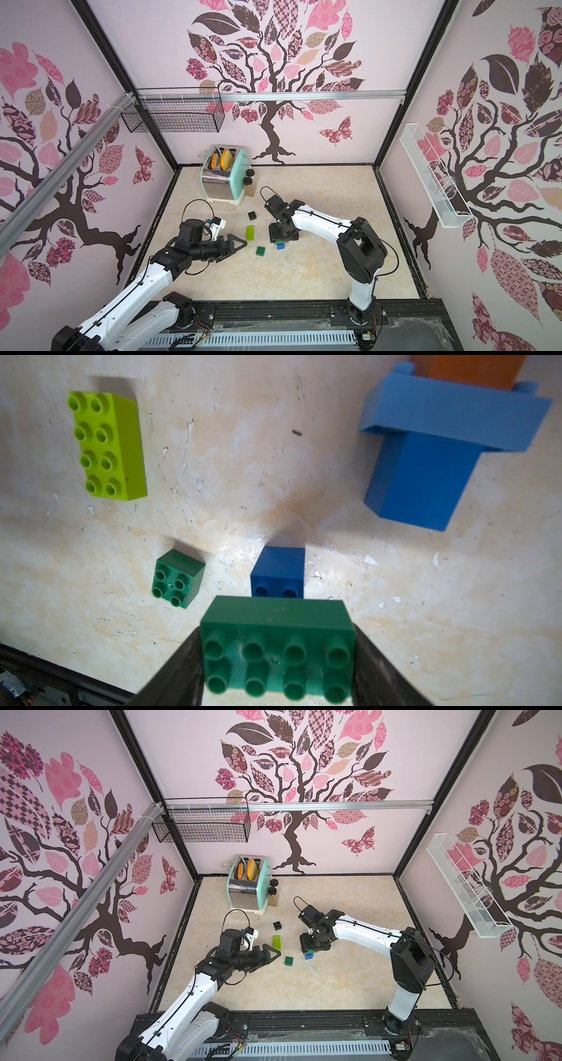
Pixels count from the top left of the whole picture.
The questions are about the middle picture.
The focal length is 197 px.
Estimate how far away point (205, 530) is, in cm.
15.7
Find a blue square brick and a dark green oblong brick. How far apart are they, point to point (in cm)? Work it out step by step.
Blue square brick: at (278, 572), depth ≈ 11.7 cm
Dark green oblong brick: at (278, 618), depth ≈ 8.1 cm
Offset in the image plane ≈ 1.0 cm
Depth offset = 11.7 - 8.1 = 3.6 cm
Total distance = √(offset in the image plane² + depth offset²) = √(1.0² + 3.6²) = 3.7 cm
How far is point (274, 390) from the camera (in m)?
0.121
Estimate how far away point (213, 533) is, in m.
0.157
